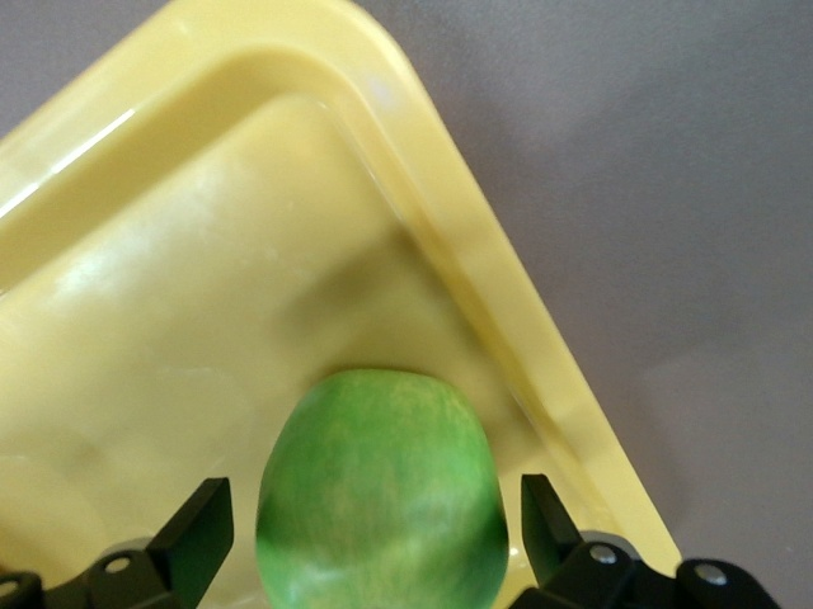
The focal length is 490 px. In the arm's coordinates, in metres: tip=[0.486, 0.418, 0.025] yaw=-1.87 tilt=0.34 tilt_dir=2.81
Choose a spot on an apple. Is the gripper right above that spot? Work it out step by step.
Apple: pixel (379, 514)
Spot straight below the gripper: (381, 428)
Offset right in the image ≈ 0.004 m
Offset up in the image ≈ 0.025 m (as if seen from straight overhead; perspective puts the point's pixel below the landing spot)
Image right, in the arm's axes = (cos(yaw), sin(yaw)) = (cos(-1.87), sin(-1.87)) = (-0.295, -0.956)
Image up, in the arm's axes = (-sin(yaw), cos(yaw)) = (0.956, -0.295)
Move = offset right × image right + offset up × image up = 0.004 × (-0.295, -0.956) + 0.025 × (0.956, -0.295) = (0.023, -0.011) m
Target = tip + move = (0.486, 0.418) + (0.023, -0.011) = (0.509, 0.407) m
Distance to move = √(0.023² + (-0.011)²) = 0.025 m
Lined up (within 0.02 m)? 0.025 ≥ 0.02, so no
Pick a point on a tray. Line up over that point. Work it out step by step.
Tray: pixel (247, 215)
Spot straight below the gripper: (381, 428)
Offset right in the image ≈ -0.038 m
Offset up in the image ≈ 0.086 m
Image right, in the arm's axes = (cos(yaw), sin(yaw)) = (cos(-1.87), sin(-1.87)) = (-0.295, -0.956)
Image up, in the arm's axes = (-sin(yaw), cos(yaw)) = (0.956, -0.295)
Move = offset right × image right + offset up × image up = -0.038 × (-0.295, -0.956) + 0.086 × (0.956, -0.295) = (0.093, 0.011) m
Target = tip + move = (0.486, 0.418) + (0.093, 0.011) = (0.579, 0.429) m
Distance to move = √(0.093² + 0.011²) = 0.094 m
Lined up to begin with (within 0.02 m)? 0.094 ≥ 0.02, so no
